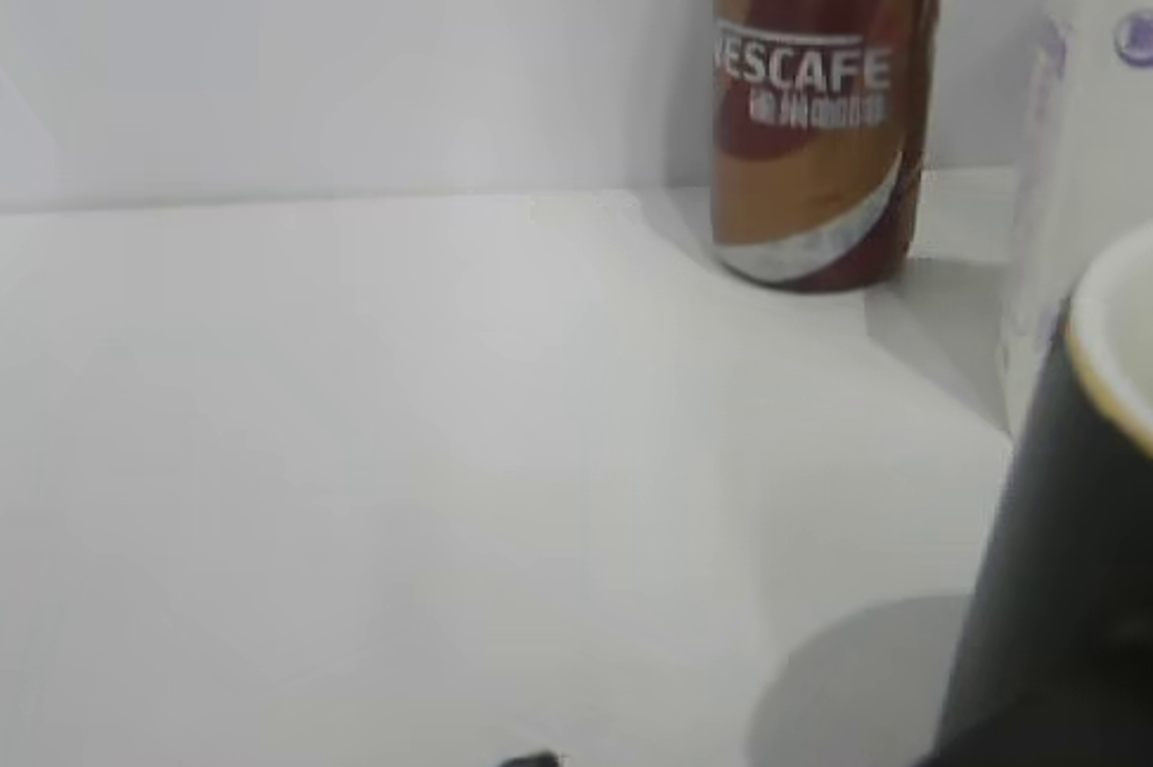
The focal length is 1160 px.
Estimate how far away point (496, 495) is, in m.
0.23
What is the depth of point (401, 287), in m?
0.31
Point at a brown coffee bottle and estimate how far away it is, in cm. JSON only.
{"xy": [825, 81], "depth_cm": 27.6}
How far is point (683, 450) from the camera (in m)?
0.24
